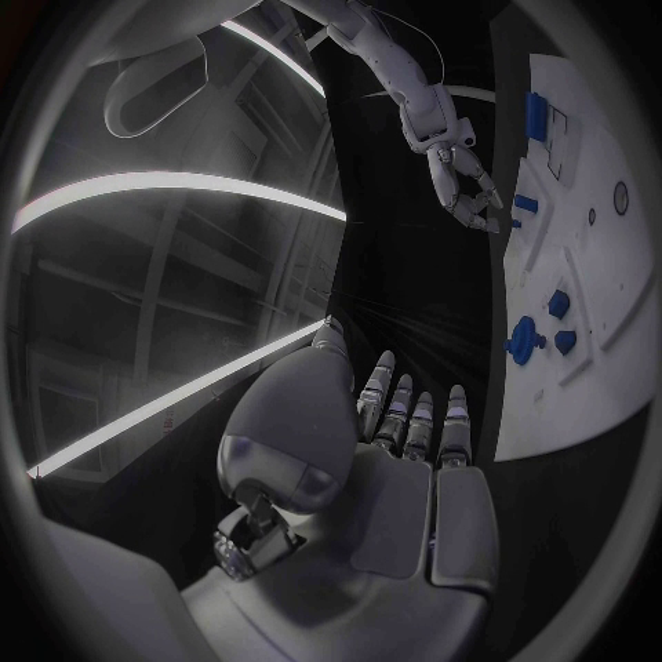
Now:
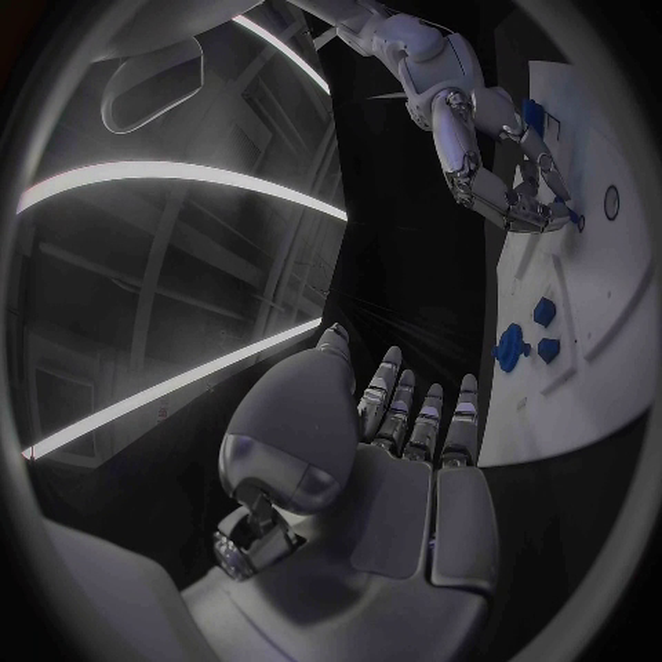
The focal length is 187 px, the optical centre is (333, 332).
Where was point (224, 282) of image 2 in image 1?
[224, 289]
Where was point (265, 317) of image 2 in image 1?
[267, 322]
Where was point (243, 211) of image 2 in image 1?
[241, 217]
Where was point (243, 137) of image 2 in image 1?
[238, 143]
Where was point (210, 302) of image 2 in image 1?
[211, 310]
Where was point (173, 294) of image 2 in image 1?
[174, 304]
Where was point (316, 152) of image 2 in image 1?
[312, 154]
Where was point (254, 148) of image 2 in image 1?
[250, 153]
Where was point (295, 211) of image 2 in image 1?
[294, 214]
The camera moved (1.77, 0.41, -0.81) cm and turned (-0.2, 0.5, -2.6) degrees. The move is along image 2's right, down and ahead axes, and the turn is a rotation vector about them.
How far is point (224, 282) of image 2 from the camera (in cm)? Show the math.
Match in image 1: (224, 289)
Lens distortion: too large to triangulate
Depth ≈ 200.6 cm
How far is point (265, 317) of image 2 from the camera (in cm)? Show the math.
Match in image 1: (267, 322)
Lens distortion: small
Corrected for the turn = (267, 322) rotated by (0.2, -0.5, 2.6) degrees = (266, 318)
Shift in x = 266 - 265 = 1 px, too small to triangulate
Depth ≈ 248.1 cm
